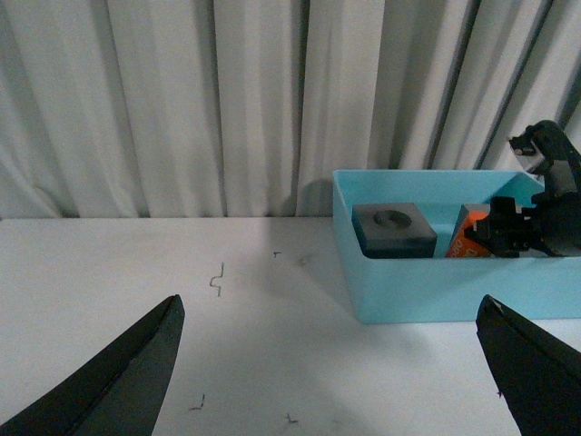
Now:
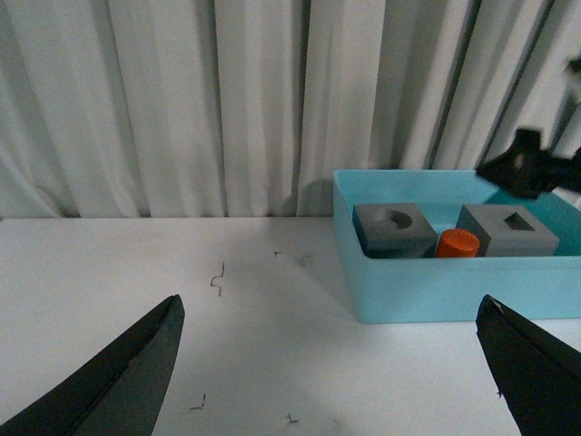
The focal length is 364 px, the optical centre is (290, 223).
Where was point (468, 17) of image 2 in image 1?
[468, 17]
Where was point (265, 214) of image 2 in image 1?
[265, 214]
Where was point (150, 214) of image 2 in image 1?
[149, 214]
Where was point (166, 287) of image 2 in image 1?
[165, 287]
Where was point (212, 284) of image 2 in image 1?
[212, 284]
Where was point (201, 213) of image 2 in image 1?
[201, 213]
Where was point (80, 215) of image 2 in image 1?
[79, 215]
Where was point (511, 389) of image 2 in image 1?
on the gripper
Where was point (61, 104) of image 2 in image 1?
[60, 104]
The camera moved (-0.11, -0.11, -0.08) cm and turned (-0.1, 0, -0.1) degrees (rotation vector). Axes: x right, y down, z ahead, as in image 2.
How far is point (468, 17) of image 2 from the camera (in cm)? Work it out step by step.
Same point in image 1: (468, 17)
Lens distortion: small
With the camera's turn undone = (468, 17) rotated by (0.1, 0, 0.1) degrees = (469, 16)
Shift in x = 469 - 468 = 1 px, too small to triangulate
Estimated depth: about 48.9 cm
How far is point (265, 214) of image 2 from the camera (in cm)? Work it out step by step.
Same point in image 1: (265, 214)
Lens distortion: small
With the camera's turn undone = (265, 214) rotated by (0.1, 0, 0.1) degrees = (265, 213)
Shift in y = 213 - 214 = -1 px, too small to triangulate
Estimated depth: about 64.9 cm
